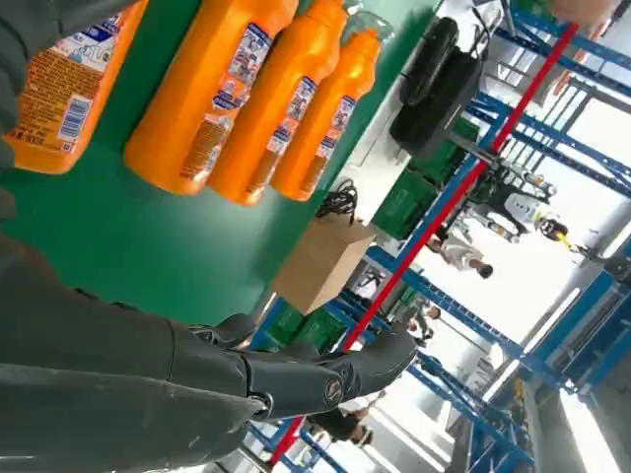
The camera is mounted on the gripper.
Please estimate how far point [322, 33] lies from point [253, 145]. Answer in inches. 6.0 in
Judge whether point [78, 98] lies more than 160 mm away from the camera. yes
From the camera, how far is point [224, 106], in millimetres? 412 mm
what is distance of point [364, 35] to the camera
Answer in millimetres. 610 mm
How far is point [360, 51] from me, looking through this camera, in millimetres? 610 mm
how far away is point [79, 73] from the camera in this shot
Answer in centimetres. 27.5 cm
